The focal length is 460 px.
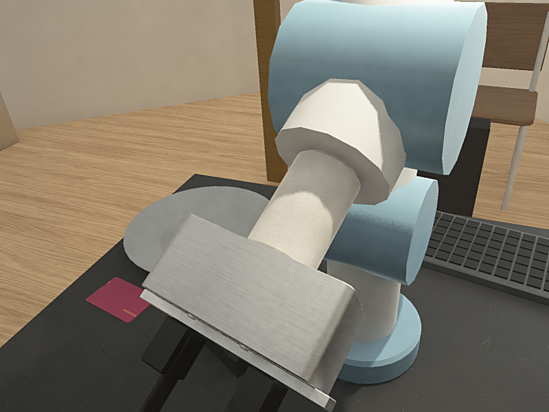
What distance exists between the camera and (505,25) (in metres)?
2.131

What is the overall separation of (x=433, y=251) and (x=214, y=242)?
1.538 ft

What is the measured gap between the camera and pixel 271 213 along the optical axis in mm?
253

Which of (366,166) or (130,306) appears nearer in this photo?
(366,166)

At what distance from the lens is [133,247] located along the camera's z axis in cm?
68.1

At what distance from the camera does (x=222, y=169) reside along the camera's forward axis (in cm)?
270.7

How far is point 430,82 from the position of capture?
23.7 centimetres

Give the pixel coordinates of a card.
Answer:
(119, 299)

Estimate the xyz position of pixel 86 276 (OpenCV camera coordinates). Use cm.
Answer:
(-27.3, 10.2, 66.2)

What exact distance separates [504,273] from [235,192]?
1.425ft

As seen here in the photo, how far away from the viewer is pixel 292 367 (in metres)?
0.202

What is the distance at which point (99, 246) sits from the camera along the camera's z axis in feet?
6.967

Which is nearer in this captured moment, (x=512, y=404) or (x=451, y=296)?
(x=512, y=404)

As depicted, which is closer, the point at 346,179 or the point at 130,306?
the point at 346,179

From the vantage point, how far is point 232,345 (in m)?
0.233

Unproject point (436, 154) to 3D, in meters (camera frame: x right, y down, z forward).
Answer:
(0.091, -0.029, 0.255)

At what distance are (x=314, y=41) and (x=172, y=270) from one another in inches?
6.10

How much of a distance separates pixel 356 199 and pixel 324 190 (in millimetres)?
53
